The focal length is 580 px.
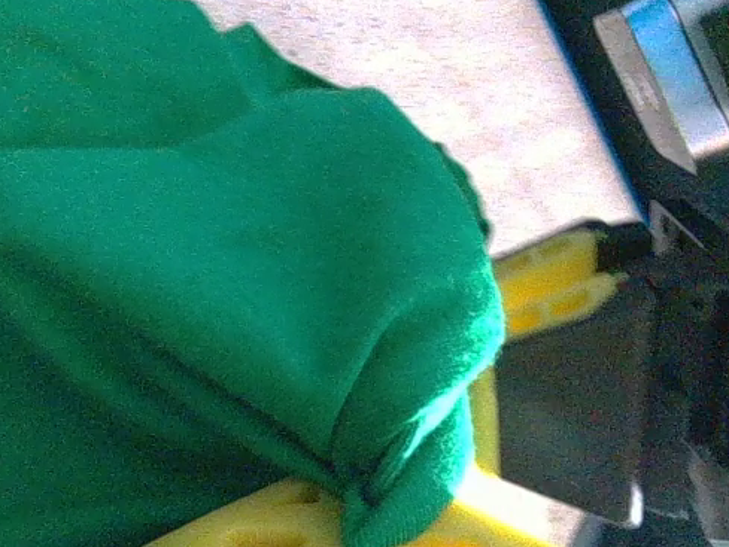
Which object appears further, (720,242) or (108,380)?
(720,242)

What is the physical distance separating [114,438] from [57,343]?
18 mm

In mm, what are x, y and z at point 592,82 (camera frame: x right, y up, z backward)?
(238, 199, -616)

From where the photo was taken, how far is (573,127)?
0.53 meters

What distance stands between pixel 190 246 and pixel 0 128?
66mm

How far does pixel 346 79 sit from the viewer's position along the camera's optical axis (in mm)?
305

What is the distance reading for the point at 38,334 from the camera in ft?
0.30

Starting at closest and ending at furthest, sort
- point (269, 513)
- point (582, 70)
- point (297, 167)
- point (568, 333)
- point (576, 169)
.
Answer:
point (269, 513) < point (297, 167) < point (568, 333) < point (576, 169) < point (582, 70)

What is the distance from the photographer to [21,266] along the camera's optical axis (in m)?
0.09

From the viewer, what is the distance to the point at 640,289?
0.432 feet

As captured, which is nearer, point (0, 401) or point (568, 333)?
point (0, 401)

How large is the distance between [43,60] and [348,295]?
4.03 inches

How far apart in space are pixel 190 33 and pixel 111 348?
0.355 ft

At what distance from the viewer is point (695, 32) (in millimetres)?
127

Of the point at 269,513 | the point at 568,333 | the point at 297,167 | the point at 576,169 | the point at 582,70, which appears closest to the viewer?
the point at 269,513

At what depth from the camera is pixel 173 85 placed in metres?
0.15

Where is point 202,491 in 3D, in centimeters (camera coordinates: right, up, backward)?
(-2.7, -3.7, -9.5)

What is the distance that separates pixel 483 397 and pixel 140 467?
0.262ft

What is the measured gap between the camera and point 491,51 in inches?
17.90

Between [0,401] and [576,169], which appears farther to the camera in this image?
[576,169]

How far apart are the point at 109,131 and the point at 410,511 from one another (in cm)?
11.7

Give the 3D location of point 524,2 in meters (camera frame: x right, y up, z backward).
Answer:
(0.149, 0.254, -0.552)

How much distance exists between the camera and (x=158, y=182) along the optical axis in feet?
0.34
